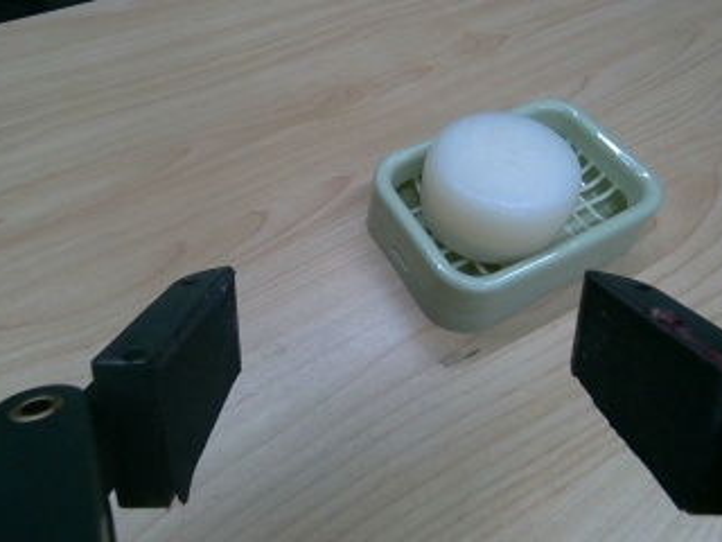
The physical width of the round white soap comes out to 6 centimeters.
